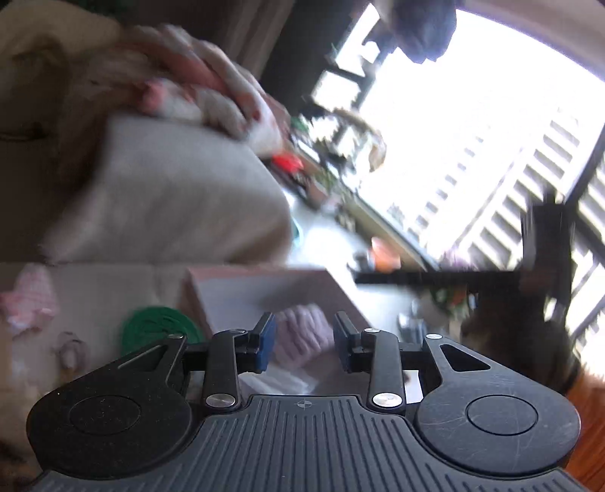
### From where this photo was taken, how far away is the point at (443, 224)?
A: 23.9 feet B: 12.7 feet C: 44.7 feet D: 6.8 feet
D

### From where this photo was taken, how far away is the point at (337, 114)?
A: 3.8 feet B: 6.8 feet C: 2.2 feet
B

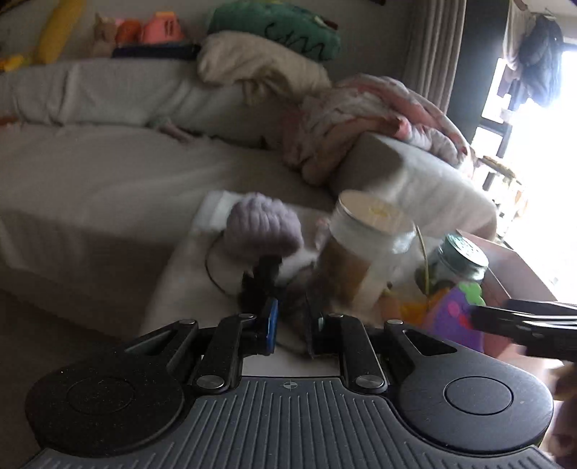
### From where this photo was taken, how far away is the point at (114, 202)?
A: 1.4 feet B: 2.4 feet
A

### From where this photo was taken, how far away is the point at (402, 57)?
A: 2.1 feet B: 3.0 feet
B

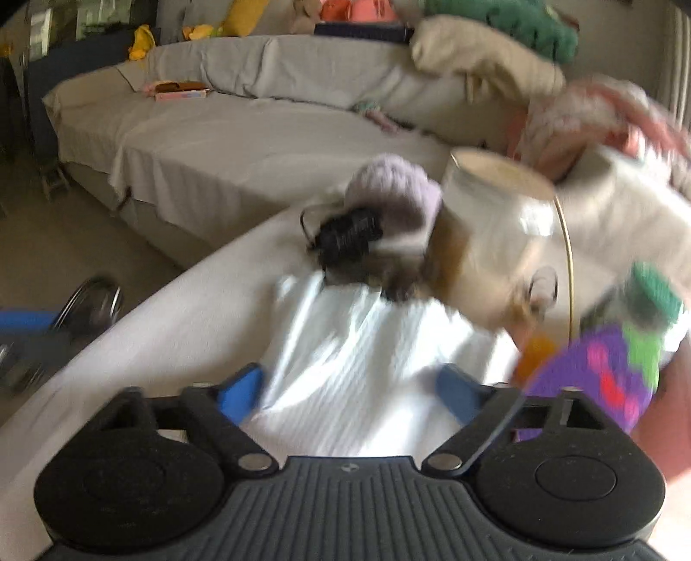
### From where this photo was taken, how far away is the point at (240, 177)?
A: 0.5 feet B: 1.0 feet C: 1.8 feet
C

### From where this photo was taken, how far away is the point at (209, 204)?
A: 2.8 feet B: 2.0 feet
B

